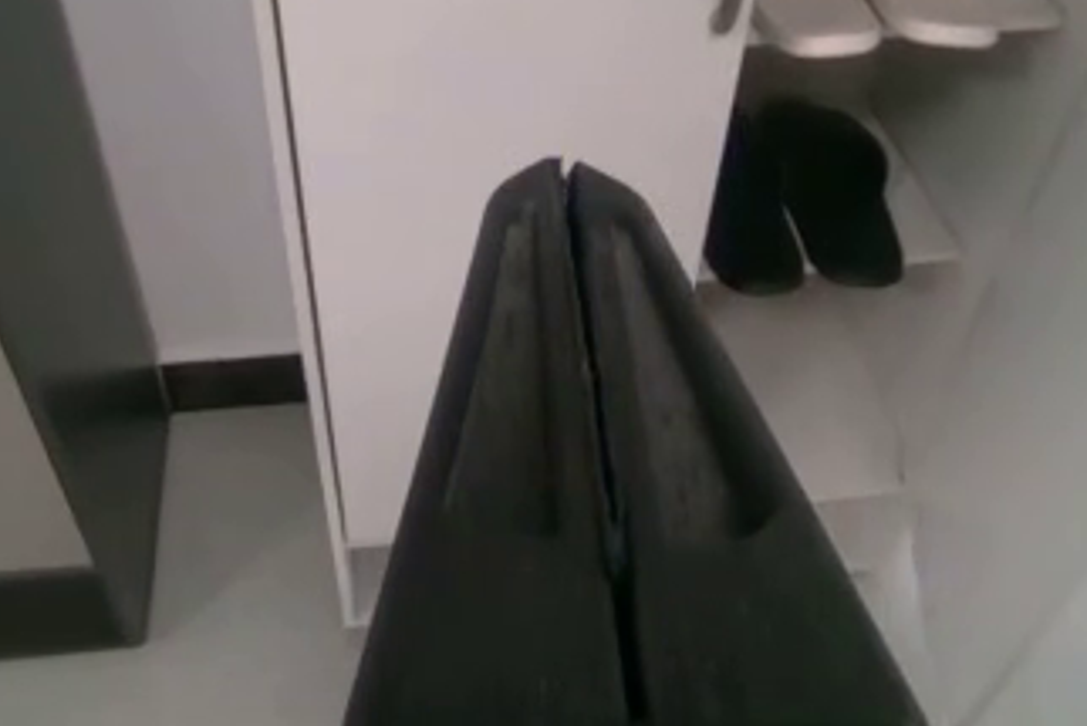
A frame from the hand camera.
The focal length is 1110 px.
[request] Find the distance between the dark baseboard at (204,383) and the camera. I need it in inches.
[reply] Seen from the camera, the dark baseboard at (204,383) lies at a depth of 46.2 inches.
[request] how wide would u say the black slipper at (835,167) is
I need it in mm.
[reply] The true width of the black slipper at (835,167) is 87 millimeters.
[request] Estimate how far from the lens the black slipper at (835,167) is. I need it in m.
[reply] The z-distance from the camera to the black slipper at (835,167) is 0.891 meters.
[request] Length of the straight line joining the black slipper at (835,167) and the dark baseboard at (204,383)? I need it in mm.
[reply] The vector from the black slipper at (835,167) to the dark baseboard at (204,383) has a length of 671 millimeters.
